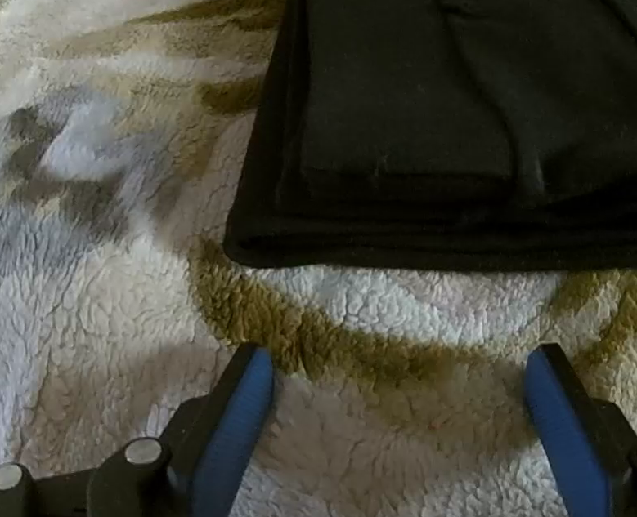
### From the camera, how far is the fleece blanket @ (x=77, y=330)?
About 12.4 centimetres.

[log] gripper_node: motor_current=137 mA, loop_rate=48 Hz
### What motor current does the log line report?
The log line reports a motor current of 137 mA.

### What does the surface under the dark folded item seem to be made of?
It seems to be made of a soft, fluffy fleece-like fabric.

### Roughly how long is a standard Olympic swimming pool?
50 metres

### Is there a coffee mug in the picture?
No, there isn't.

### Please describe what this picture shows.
A folded black piece of fabric lies on a fluffy cream blanket with brown and grey patches, with two blue-padded gripper fingers at the bottom of the view.

